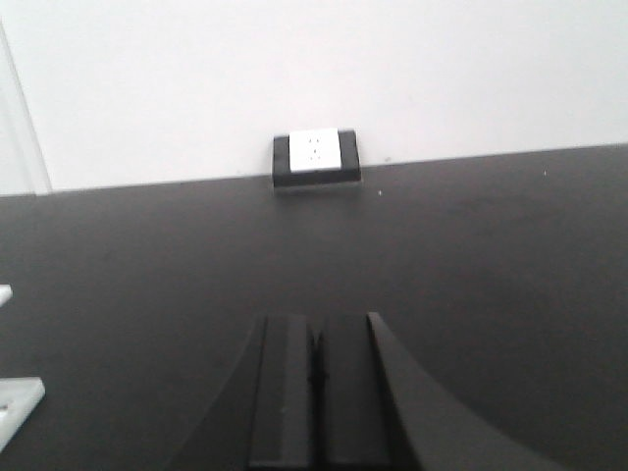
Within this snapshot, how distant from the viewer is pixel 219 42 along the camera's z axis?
806mm

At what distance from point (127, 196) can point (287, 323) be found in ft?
2.623

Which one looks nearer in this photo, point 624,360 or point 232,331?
point 624,360

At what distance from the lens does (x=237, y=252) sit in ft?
1.957

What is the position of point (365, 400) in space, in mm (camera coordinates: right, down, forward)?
(9, 32, 86)

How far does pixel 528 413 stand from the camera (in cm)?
32.8

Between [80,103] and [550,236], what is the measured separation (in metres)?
0.766

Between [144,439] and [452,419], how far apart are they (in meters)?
0.321

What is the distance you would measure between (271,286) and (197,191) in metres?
0.370

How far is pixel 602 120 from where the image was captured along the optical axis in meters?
0.847

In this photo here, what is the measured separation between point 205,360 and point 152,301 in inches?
5.03

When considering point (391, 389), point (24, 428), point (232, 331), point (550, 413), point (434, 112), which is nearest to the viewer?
point (391, 389)

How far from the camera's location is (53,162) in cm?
88.8

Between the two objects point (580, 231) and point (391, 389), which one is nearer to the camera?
point (391, 389)

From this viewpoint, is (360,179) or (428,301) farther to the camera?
(360,179)

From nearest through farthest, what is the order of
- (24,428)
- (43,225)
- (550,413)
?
1. (550,413)
2. (24,428)
3. (43,225)

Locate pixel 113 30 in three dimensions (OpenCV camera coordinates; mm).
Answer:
(-327, -311, 800)

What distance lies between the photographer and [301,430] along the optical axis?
2.98 inches

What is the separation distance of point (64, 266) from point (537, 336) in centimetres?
53.3

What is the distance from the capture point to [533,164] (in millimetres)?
803

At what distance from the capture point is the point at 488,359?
380 mm

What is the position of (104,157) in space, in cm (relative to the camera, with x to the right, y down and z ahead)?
(-37.8, -11.4, 88.4)

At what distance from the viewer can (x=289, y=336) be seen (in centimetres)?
10.3
